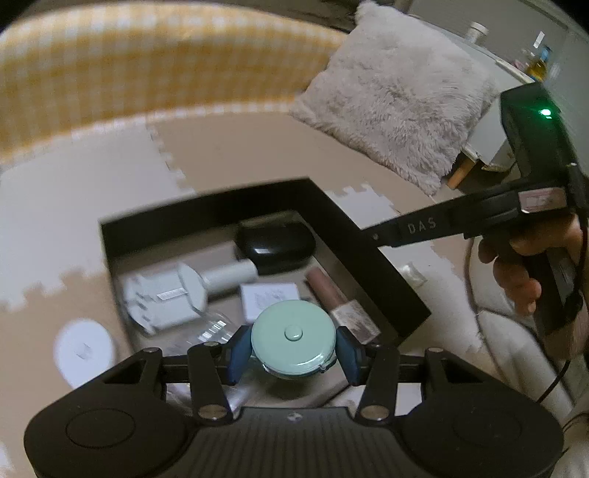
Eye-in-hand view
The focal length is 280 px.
what is the distance from camera to the point at (x=364, y=131) minus the distance to the point at (x=149, y=375)
(in inches) 15.8 inches.
What's the z-distance of the point at (x=461, y=368) from the camera (inches)? 3.0 inches.
Could you figure out which of the point at (x=492, y=426) and the point at (x=161, y=255) is farther away? The point at (x=161, y=255).
How much farther away does the point at (x=327, y=305) sit than the point at (x=289, y=445) (inches)? 7.6 inches.
